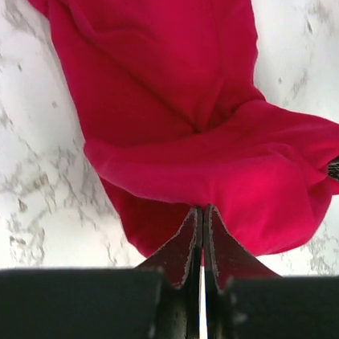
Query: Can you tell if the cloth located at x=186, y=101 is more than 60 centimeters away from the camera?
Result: nope
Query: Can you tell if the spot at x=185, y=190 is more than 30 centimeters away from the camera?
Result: nope
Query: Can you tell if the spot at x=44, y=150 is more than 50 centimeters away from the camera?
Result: nope
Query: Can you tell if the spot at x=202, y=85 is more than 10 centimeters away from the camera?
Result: yep
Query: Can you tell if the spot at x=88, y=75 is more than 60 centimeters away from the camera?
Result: nope
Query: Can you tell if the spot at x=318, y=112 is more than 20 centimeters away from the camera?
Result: yep
